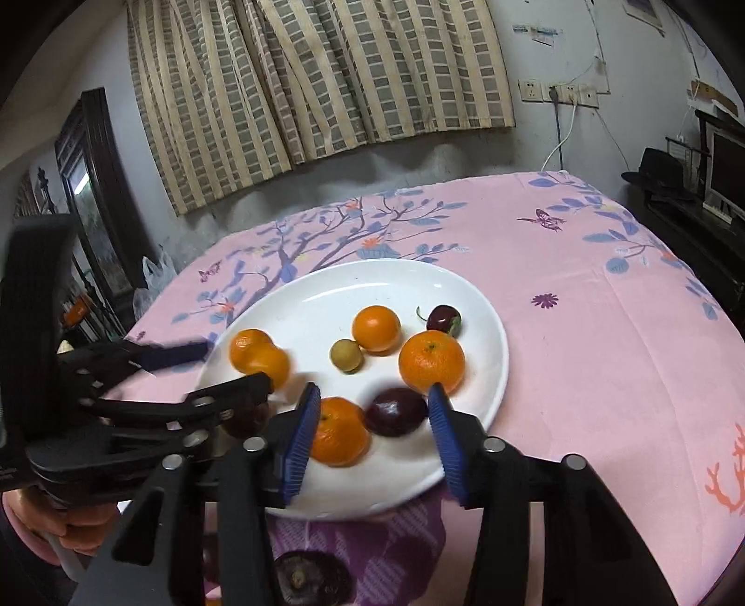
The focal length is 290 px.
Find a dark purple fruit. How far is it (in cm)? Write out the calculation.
Location: (396, 411)
Edge pixels: (396, 387), (396, 437)
Span in the image = 437 − 387 = 50 px
Real span ≈ 2.8 cm
Depth = focal length × real span / span in the image = 290 × 2.8 / 50 = 16.2 cm
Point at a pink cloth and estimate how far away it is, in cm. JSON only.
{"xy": [596, 396], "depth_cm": 14.8}
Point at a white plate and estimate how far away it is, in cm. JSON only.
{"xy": [311, 312], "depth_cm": 30.0}
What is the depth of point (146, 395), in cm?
27.0
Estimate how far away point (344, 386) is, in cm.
22.0
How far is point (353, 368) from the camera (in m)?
0.223
